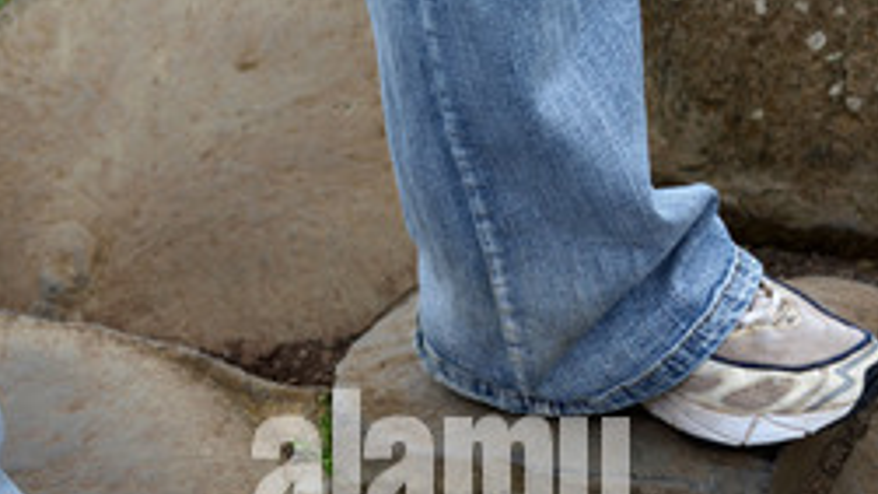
### If I'm looking through this camera, how far away is the jeans hem near (627,387) (m)?
1.38

